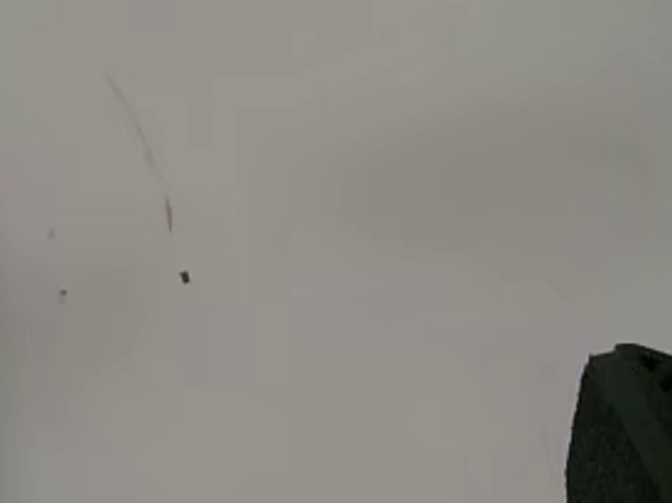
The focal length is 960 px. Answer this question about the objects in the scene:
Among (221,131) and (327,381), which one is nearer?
(327,381)

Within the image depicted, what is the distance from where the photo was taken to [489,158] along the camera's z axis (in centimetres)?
48.4

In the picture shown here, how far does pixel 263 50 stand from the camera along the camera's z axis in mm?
514

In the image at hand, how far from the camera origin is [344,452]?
41.6 cm

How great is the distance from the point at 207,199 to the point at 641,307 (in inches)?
8.36

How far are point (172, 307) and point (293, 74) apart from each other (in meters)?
0.144

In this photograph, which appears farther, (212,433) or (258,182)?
(258,182)

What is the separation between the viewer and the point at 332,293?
1.476ft

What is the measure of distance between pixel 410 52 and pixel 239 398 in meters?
0.209

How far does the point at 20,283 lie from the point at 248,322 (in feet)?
0.368

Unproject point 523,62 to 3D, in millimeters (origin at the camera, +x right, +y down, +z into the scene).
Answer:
(98, -99, 511)

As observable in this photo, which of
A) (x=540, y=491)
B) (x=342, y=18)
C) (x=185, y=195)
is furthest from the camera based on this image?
(x=342, y=18)

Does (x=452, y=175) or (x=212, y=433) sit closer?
(x=212, y=433)

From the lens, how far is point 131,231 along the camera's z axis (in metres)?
0.464

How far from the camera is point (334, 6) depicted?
0.527 meters

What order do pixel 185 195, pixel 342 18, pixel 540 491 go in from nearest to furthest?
pixel 540 491, pixel 185 195, pixel 342 18

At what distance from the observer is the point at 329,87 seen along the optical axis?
503 mm

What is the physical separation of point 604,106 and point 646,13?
67 millimetres

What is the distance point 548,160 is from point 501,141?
0.082 feet

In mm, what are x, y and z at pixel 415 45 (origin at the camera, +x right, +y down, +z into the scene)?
(42, -109, 516)

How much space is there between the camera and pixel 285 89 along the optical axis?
0.502 meters

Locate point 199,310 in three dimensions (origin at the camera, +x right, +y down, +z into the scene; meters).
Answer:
(-0.064, 0.028, 0.446)

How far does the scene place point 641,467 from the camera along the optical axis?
94 millimetres
